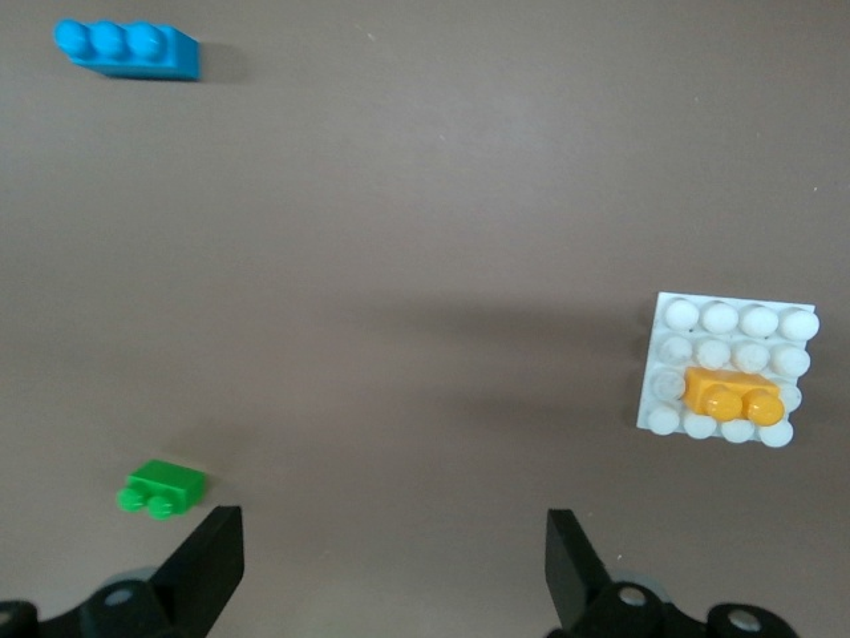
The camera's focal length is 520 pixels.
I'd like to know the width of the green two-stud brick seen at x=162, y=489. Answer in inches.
2.9 in.
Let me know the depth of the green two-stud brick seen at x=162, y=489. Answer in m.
0.513 m.
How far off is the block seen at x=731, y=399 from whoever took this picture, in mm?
407 mm.
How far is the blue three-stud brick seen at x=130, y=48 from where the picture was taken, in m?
0.420 m.
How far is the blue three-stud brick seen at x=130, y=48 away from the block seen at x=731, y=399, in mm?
564 mm.
